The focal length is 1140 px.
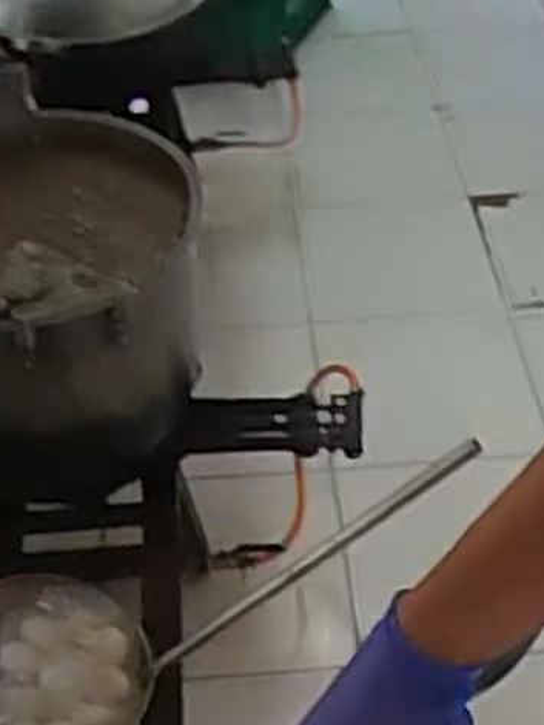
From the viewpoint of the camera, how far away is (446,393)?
2.090 metres

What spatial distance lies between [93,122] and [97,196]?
11.6cm

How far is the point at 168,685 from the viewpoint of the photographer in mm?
1279

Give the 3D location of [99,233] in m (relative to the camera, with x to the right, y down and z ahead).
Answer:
(-0.194, -0.145, 1.280)

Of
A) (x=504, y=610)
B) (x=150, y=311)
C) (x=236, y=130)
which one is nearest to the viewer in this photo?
(x=504, y=610)

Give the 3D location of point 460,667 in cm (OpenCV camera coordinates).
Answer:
(9.1, 14.8, 54.9)

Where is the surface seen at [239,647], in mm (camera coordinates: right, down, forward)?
(-45, 400, 1582)

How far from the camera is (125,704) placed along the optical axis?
4.083ft

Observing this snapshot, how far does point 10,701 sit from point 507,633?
2.743 feet

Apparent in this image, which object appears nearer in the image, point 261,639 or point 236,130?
point 261,639

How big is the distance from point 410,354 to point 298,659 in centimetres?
68.4

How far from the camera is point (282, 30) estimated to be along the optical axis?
2597 millimetres

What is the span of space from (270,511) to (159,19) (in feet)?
2.896

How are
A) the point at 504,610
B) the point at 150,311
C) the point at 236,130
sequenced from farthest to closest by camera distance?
the point at 236,130
the point at 150,311
the point at 504,610

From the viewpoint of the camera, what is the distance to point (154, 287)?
47.43 inches

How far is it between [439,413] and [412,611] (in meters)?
1.576

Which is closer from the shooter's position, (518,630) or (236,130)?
(518,630)

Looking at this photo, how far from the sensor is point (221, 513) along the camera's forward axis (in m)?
1.837

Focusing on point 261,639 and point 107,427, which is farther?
point 261,639

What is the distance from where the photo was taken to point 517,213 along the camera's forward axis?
8.276ft

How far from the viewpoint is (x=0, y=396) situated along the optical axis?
1.195 metres

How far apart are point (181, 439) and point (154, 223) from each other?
30.3 cm

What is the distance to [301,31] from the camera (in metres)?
2.689
